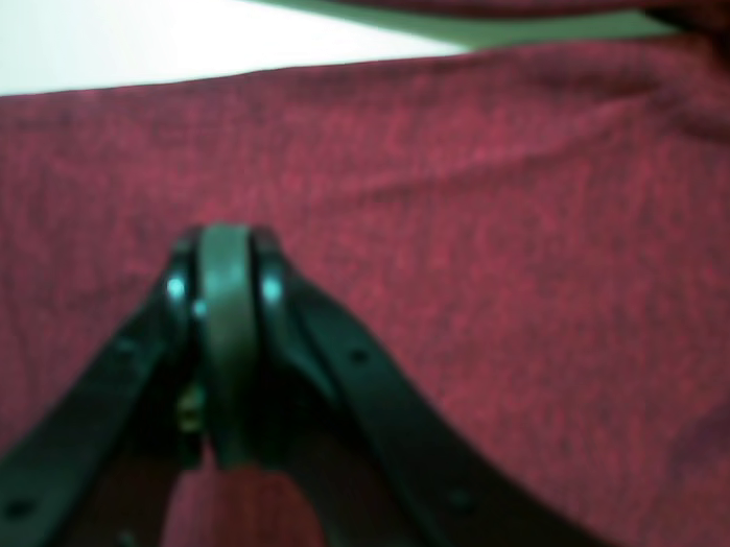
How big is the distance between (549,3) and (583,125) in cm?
2.9

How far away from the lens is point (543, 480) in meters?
0.133

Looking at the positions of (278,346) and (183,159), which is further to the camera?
(183,159)

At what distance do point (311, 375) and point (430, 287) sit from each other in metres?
0.057

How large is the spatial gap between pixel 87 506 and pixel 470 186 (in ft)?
0.352

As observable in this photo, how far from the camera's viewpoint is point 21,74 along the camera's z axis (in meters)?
0.128

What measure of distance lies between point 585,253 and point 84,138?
0.117 m

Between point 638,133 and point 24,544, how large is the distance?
5.69 inches

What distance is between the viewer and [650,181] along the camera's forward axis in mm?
144

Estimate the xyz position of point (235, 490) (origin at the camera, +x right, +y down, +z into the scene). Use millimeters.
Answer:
(-29, 49, 124)

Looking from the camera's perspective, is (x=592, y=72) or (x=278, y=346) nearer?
(x=278, y=346)

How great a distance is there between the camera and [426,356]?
0.432 ft

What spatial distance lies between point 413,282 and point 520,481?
50mm

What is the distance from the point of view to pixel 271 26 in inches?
5.46

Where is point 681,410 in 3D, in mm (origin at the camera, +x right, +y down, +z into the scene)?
(67, 30, 139)

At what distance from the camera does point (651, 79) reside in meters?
0.146

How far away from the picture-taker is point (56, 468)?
5.6 cm

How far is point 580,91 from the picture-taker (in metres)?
0.144

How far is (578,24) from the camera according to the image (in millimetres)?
147

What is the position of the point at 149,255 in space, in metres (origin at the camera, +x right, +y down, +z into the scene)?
(-0.050, -0.004, 0.126)

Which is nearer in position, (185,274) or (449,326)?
(185,274)
